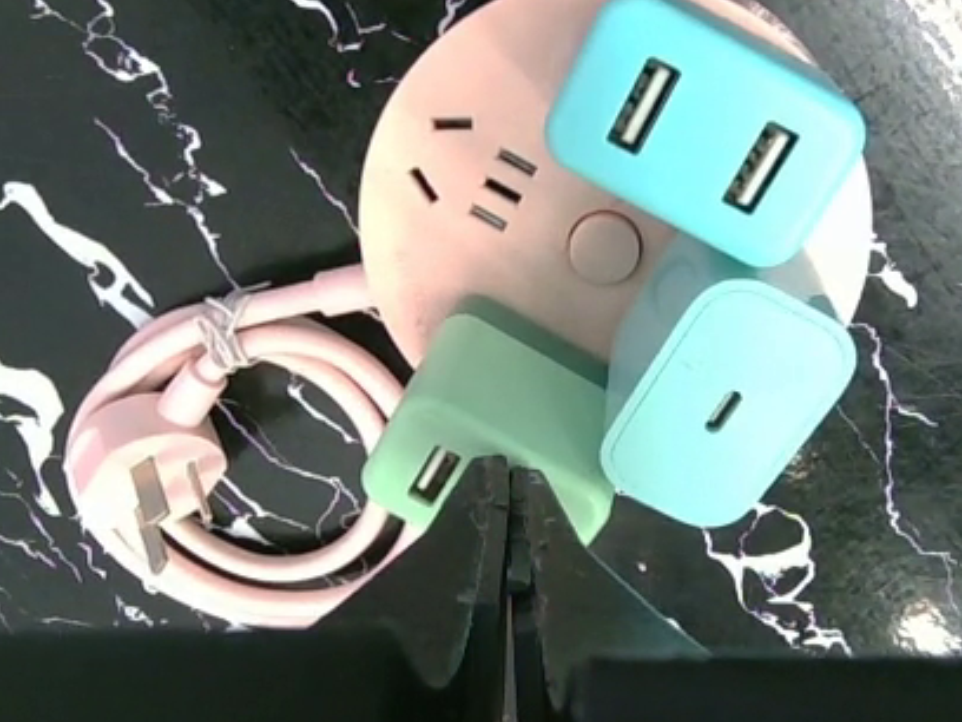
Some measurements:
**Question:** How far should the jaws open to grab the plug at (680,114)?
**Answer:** Around 2.6 cm.

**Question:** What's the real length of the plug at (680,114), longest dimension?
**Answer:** Around 4.0 cm.

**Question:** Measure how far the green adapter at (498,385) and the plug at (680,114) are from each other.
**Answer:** Around 6.0 cm.

